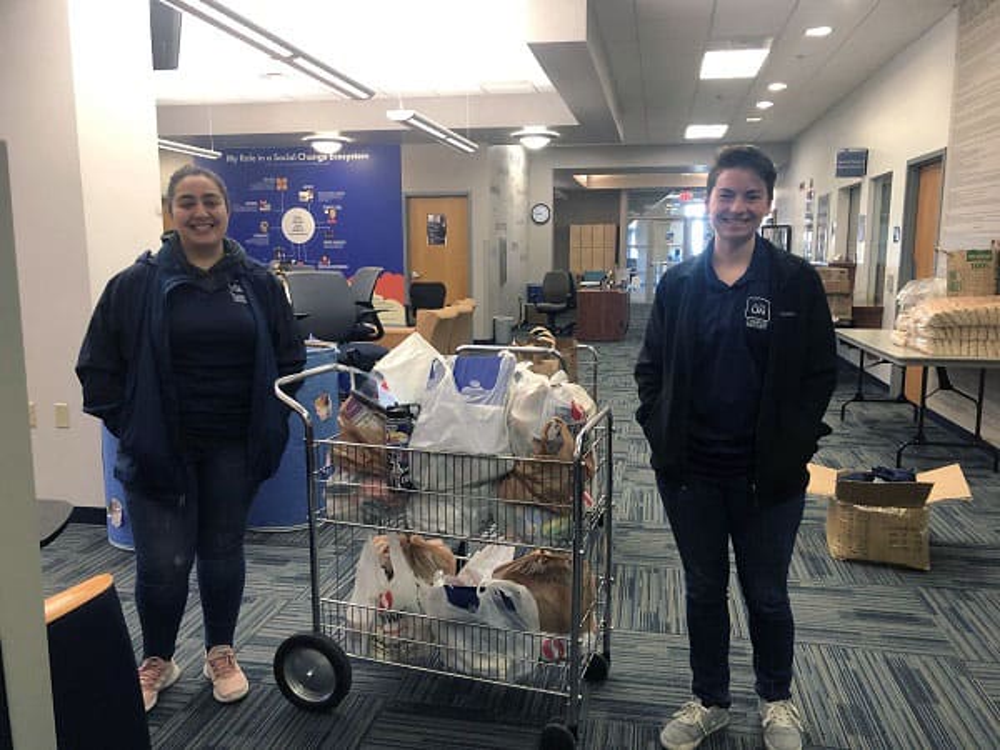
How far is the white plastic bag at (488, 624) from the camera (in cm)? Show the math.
Opposite edges: (432, 630), (540, 630)
Physical span ≈ 29.3 cm
Apparent span = 540 - 432 = 108 px
Focal length ≈ 800 px
Depth = focal length * physical span / apparent span = 800 * 29.3 / 108 = 217.0 cm
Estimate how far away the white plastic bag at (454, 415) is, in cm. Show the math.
Opposite edges: (443, 358), (443, 491)
Physical span ≈ 33.6 cm
Apparent span = 491 - 358 = 133 px
Depth = focal length * physical span / apparent span = 800 * 33.6 / 133 = 202.1 cm
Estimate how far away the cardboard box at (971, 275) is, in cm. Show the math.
Opposite edges: (944, 272), (998, 272)
Physical span ≈ 31.9 cm
Apparent span = 998 - 944 = 54 px
Depth = focal length * physical span / apparent span = 800 * 31.9 / 54 = 472.6 cm
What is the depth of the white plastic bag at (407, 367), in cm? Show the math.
Opposite edges: (390, 394), (436, 350)
Physical span ≈ 17.8 cm
Apparent span = sqrt((436 - 390)^2 + (394 - 350)^2) = 64 px
Depth = focal length * physical span / apparent span = 800 * 17.8 / 64 = 222.5 cm
